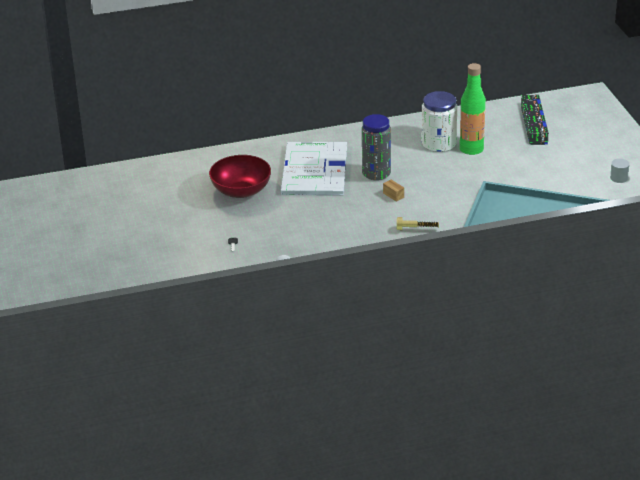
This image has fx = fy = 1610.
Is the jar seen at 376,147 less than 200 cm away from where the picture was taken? No
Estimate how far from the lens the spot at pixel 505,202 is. 378 cm
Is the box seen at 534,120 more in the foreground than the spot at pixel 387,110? Yes
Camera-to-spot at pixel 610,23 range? 630 cm
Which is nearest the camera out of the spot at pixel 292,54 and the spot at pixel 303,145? The spot at pixel 303,145
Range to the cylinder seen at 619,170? 382 cm
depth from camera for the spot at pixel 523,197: 379 cm
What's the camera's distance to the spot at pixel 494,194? 381 cm
